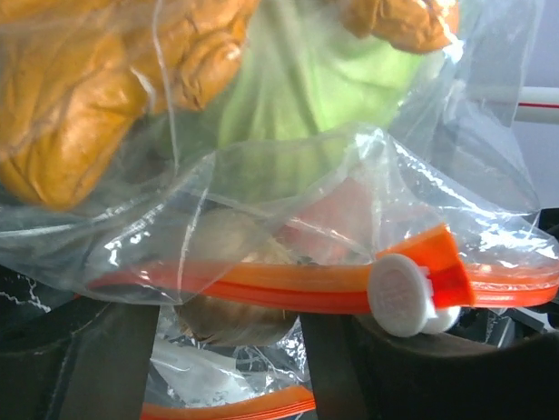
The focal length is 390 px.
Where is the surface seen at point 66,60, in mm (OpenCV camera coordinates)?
(-43, -30, 75)

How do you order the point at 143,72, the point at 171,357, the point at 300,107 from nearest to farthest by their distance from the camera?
the point at 143,72 < the point at 300,107 < the point at 171,357

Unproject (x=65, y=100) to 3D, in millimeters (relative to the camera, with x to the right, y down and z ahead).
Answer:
(-42, -22, 73)

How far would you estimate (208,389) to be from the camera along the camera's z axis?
0.615ft

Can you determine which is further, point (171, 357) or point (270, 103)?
point (171, 357)

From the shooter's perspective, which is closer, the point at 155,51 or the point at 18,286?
the point at 155,51

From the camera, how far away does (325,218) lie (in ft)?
0.322

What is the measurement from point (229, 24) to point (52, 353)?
0.075 m

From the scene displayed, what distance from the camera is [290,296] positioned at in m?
0.090

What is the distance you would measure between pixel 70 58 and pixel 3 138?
0.83 inches

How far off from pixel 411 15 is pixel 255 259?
72 mm

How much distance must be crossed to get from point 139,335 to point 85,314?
0.101 ft

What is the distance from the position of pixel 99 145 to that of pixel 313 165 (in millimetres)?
51

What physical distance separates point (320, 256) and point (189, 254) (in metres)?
0.031

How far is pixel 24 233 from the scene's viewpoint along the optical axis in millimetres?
82

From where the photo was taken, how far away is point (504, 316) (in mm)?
407

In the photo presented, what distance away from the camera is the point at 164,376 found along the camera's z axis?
0.179m

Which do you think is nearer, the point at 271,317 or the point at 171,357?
the point at 271,317

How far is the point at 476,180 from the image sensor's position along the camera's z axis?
22.1cm

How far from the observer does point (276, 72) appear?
0.100m

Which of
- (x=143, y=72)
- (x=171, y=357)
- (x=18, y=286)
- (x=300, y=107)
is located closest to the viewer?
(x=143, y=72)

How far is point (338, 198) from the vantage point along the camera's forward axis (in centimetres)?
10.0

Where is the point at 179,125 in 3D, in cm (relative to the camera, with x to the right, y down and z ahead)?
(-2.3, -2.0, 8.9)
